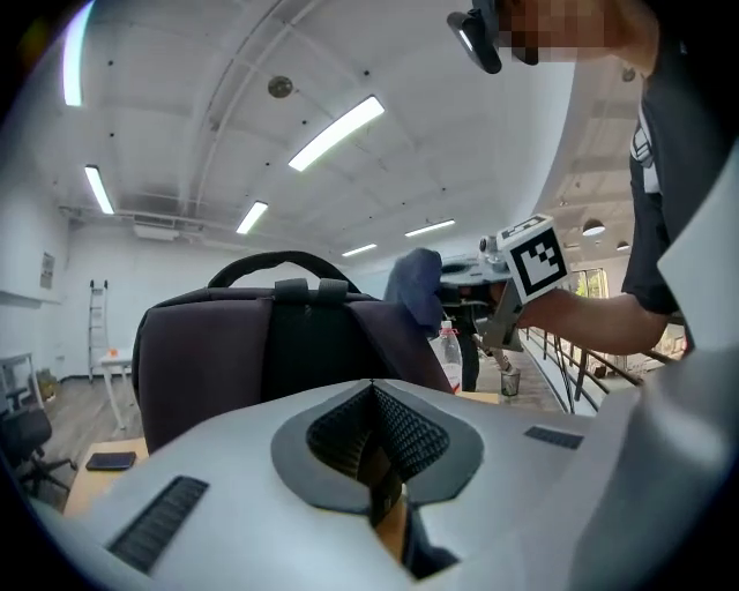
(1) i need the depth for the spot at (374, 181)
Solution: 333 cm
(2) Where along the depth axis is the spot at (248, 203), counting from the camera?
Solution: 325 cm
(3) From the spot at (248, 203), how far is the spot at (238, 256)?
Solution: 135 cm
(4) how far away is the spot at (238, 256) from the camera in this shot
Solution: 375 cm
(5) distance from the spot at (465, 193) to the spot at (493, 192)?
Solution: 77 cm
